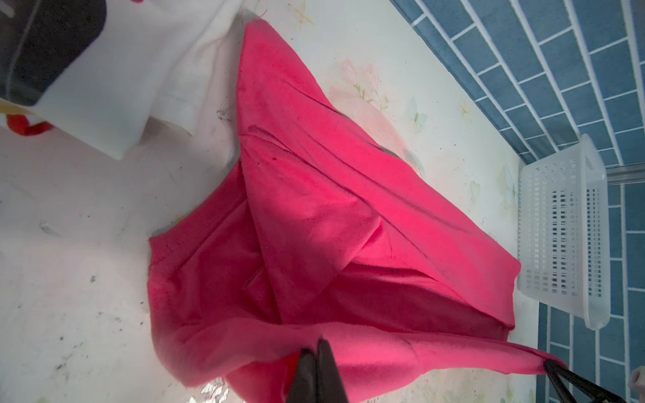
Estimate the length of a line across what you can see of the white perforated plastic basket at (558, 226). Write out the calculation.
True span ≈ 31.0 cm
Edge pixels: (564, 149), (564, 311)
Apparent span = 311 − 149 = 162 px
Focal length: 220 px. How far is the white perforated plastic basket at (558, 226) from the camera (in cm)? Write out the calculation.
Distance from the camera = focal length × true span ÷ apparent span = 220 × 31.0 ÷ 162 = 42.1 cm
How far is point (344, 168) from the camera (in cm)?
23.7
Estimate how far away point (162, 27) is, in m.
0.143
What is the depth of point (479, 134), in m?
0.448
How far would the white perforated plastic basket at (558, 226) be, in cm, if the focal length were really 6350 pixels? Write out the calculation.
Distance from the camera = focal length × true span ÷ apparent span = 6350 × 31.0 ÷ 162 = 1215.1 cm
